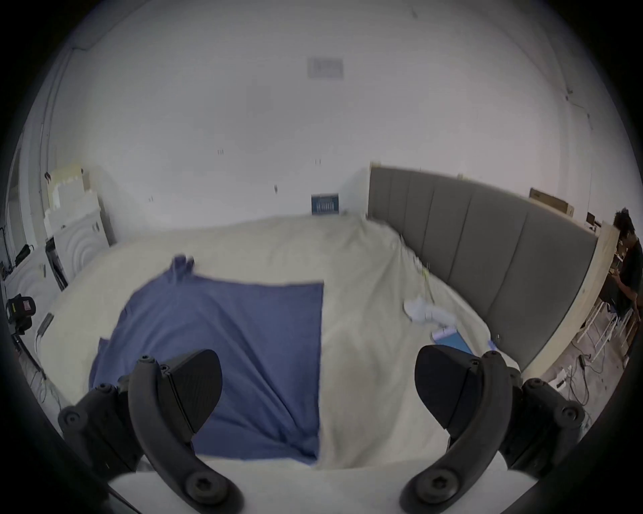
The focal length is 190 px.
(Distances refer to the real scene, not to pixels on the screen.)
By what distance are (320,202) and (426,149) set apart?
88.0 cm

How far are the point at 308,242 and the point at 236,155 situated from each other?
76.9cm

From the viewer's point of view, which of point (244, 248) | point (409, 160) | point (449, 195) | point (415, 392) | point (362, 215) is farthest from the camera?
point (409, 160)

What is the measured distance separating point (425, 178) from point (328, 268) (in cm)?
44.6

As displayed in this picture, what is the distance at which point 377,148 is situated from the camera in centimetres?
107.4

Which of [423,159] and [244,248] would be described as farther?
[423,159]

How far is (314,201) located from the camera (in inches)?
47.28

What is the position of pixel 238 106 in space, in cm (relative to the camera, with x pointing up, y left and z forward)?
(91.1, 50.2, 84.2)

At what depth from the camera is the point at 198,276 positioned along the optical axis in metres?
0.568

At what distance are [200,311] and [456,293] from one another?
2.221 feet

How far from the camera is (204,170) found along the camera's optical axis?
39.16 inches

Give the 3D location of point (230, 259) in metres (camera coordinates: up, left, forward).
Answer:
(-0.009, 0.346, 0.675)

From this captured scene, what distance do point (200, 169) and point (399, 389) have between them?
1.413m

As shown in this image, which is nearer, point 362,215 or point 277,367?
point 277,367

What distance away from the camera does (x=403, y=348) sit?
34.0 centimetres

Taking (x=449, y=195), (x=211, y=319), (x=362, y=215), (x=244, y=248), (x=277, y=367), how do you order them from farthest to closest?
(x=362, y=215)
(x=244, y=248)
(x=449, y=195)
(x=211, y=319)
(x=277, y=367)

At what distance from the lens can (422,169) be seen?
3.816ft

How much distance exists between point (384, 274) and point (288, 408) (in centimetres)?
43.2

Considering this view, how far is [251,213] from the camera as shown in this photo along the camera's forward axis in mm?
1176

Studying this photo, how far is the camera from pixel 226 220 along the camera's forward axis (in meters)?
1.168

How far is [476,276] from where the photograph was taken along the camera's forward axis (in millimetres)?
359

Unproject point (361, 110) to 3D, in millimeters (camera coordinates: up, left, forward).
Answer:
(921, -247, 946)
